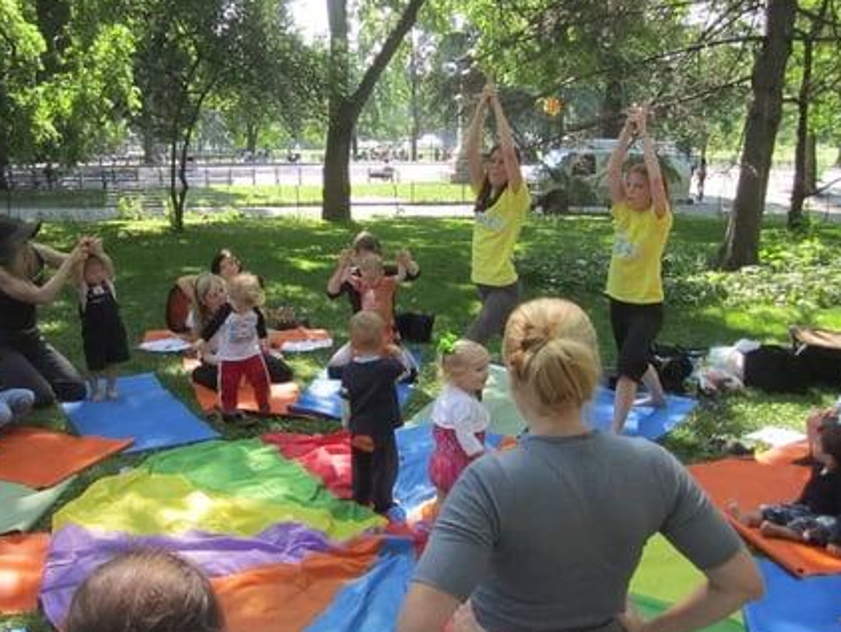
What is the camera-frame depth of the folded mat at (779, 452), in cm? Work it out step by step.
Edge pixels: (758, 461), (809, 446)
True size across the view ≈ 36.0 cm
Size in pixels = sqrt((809 - 758)^2 + (461 - 446)^2) = 53 px
Focal length ≈ 900 px
Depth = focal length * true size / size in pixels = 900 * 36.0 / 53 = 611.3 cm
